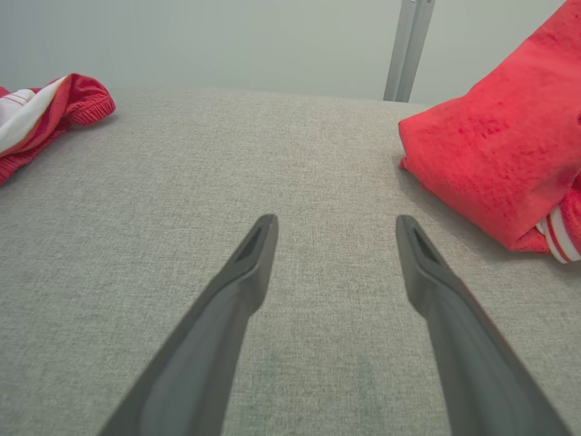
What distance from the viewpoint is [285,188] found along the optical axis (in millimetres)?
229

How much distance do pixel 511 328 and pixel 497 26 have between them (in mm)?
670

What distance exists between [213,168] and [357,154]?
125 mm

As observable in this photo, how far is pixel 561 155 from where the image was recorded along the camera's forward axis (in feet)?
0.488

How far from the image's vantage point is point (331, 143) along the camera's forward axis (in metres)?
0.276

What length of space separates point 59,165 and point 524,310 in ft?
1.132

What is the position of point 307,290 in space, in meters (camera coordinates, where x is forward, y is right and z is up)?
(0.168, 0.010, -0.041)

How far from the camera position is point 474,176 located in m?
0.179

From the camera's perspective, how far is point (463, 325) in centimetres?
6.6

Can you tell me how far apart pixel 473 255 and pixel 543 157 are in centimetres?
7.3

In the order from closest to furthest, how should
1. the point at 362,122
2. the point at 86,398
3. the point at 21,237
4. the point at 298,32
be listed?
1. the point at 86,398
2. the point at 21,237
3. the point at 362,122
4. the point at 298,32

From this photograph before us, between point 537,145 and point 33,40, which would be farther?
point 33,40

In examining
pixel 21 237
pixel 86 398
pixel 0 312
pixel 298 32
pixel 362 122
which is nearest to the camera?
pixel 86 398

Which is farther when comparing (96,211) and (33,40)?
(33,40)

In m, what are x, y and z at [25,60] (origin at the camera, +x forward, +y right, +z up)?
(0.628, -0.540, 0.320)

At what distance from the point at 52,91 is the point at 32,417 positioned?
247mm

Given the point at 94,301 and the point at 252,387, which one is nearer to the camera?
the point at 252,387

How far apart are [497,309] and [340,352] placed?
0.095 metres

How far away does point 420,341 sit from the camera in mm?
148

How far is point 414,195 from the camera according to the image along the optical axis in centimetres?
22.3

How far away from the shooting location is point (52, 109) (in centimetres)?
26.0

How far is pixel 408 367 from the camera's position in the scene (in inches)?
5.50

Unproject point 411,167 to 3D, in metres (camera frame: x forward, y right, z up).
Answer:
(0.222, 0.094, 0.040)
